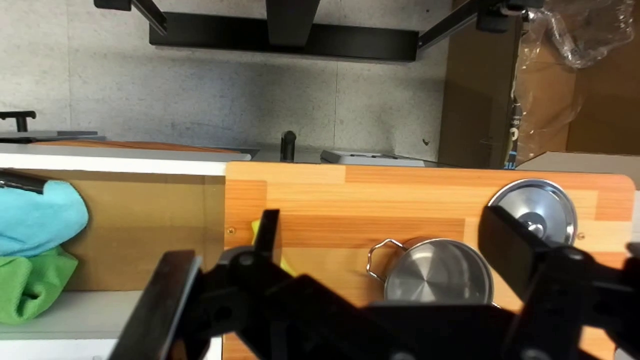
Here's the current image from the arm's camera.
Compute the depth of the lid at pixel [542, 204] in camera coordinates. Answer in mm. 354 mm or so.
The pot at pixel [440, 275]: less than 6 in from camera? no
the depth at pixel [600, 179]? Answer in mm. Close to 360 mm.
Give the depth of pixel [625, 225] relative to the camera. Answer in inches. Its depth is about 14.5 in.
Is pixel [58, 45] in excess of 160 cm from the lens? no
